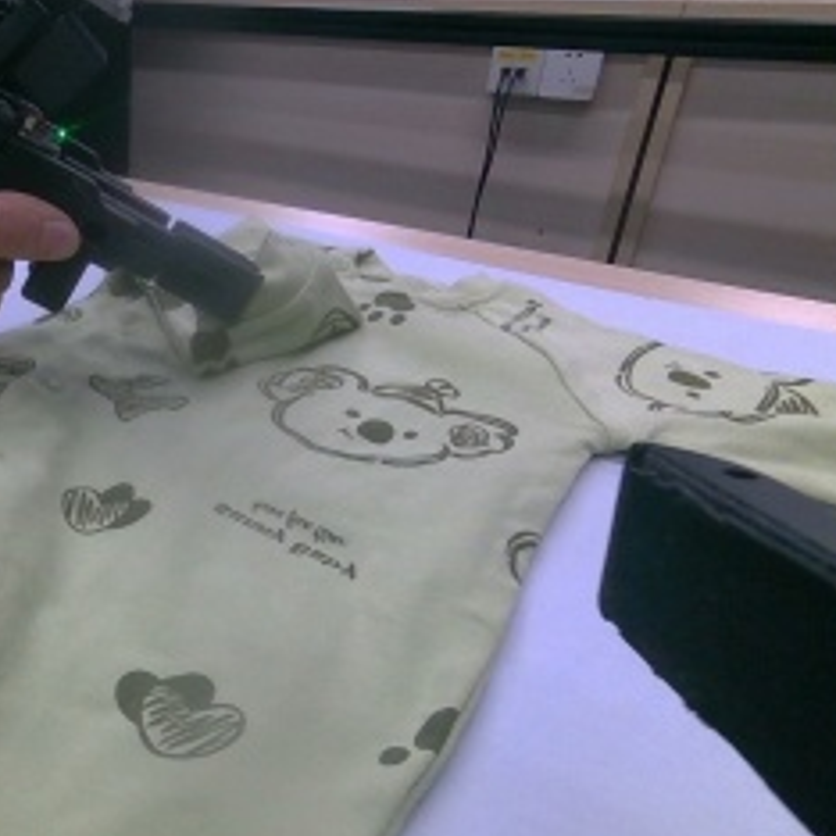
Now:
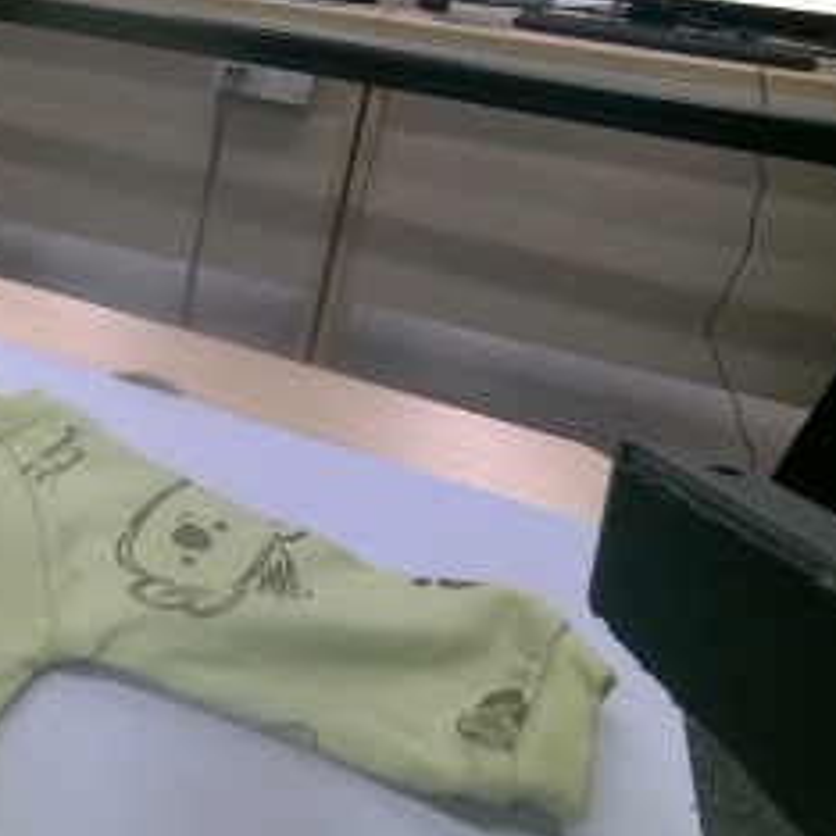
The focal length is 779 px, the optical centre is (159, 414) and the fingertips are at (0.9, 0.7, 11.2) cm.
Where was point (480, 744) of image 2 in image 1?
out of view
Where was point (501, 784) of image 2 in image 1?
out of view
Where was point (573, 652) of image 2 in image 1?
out of view
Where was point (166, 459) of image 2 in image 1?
[626, 329]
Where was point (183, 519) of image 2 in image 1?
[672, 368]
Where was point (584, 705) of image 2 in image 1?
out of view
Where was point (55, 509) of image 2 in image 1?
[553, 350]
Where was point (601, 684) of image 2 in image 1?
out of view
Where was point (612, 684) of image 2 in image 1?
out of view
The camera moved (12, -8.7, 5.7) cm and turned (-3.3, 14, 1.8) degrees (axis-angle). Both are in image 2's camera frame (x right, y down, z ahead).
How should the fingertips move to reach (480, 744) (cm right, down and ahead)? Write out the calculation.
In image 1: out of view, so can't triangulate
Depth by eye ≈ 22.5 cm
Right of the camera = (x - centre x) * depth / focal length = (480 - 159) * 22.5 / 779 = 9.3 cm
Down from the camera = (y - centre y) * depth / focal length = (744 - 414) * 22.5 / 779 = 9.5 cm
From the fingertips = (right, down, depth) - fingertips = (9.3, 9.5, 22.5) - (0.9, 0.7, 11.2) = (8.4, 8.8, 11.3) cm
Between the fingers? no
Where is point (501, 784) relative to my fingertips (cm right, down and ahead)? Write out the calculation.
In image 1: out of view, so can't triangulate
Depth by eye ≈ 21.4 cm
Right of the camera ≈ 9.5 cm
Down from the camera ≈ 10.3 cm
From the fingertips = (right, down, depth) - fingertips = (9.5, 10.3, 21.4) - (0.9, 0.7, 11.2) = (8.6, 9.6, 10.2) cm
Between the fingers? no
